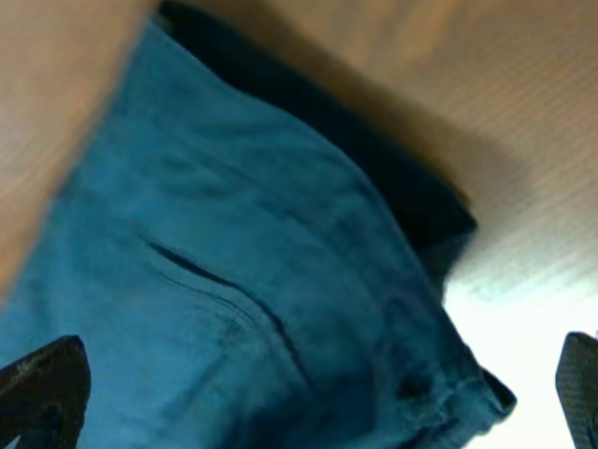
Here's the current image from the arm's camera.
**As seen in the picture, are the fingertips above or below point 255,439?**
Above.

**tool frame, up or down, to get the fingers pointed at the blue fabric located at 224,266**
Down.

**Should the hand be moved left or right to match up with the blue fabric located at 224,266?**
Left.

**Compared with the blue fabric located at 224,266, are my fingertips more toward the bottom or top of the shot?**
Bottom.

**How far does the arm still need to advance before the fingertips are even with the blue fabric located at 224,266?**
15.7 centimeters.

